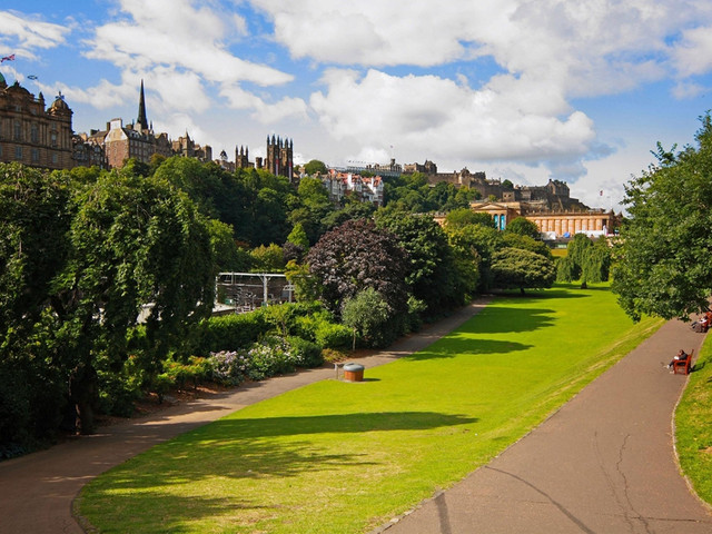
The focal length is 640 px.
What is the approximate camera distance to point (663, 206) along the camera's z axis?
782 inches

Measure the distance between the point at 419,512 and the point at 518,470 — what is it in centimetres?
318

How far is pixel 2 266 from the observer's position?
15938 mm

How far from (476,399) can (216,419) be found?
970 centimetres

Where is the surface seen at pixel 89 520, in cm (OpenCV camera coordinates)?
(-427, 406, 1030)

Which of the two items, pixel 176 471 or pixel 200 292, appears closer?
pixel 176 471

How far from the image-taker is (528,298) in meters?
68.9

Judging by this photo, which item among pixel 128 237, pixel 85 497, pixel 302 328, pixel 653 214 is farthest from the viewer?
pixel 302 328

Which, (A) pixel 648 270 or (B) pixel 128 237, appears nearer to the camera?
(B) pixel 128 237

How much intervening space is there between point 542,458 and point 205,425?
36.7 ft

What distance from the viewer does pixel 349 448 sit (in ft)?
50.3

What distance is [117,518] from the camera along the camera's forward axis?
1025 centimetres

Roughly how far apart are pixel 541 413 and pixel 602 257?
6322 cm

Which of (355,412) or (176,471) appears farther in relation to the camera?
(355,412)

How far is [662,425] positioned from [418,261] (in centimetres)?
3308

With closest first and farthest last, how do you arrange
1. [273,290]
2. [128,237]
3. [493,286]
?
1. [128,237]
2. [273,290]
3. [493,286]

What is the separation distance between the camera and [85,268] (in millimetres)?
16453

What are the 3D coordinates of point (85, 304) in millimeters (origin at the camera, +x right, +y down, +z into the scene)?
(-6819, 938, 16156)

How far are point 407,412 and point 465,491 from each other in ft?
36.1

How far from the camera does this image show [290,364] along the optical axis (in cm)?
3162

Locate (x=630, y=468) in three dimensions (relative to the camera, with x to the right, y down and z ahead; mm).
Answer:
(5227, 3849, 12234)

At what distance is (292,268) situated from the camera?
41.9 metres

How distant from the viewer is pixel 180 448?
53.6 ft
